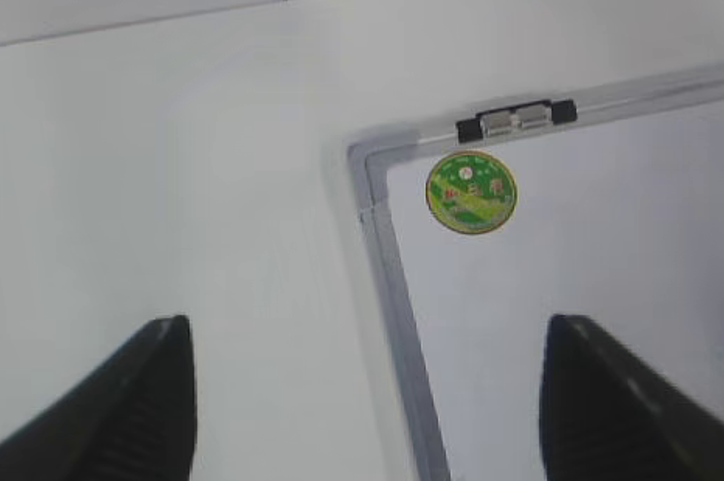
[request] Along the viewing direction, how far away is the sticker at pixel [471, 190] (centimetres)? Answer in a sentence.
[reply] The sticker at pixel [471, 190] lies at roughly 45.4 cm from the camera.
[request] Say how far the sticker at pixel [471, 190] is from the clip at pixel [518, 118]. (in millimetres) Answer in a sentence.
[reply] The estimated distance from the clip at pixel [518, 118] to the sticker at pixel [471, 190] is 55 mm.
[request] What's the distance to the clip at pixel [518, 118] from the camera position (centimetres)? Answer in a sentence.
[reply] The z-distance from the camera to the clip at pixel [518, 118] is 46.8 cm.
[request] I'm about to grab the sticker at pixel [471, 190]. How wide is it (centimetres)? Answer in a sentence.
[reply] The true width of the sticker at pixel [471, 190] is 5.3 cm.
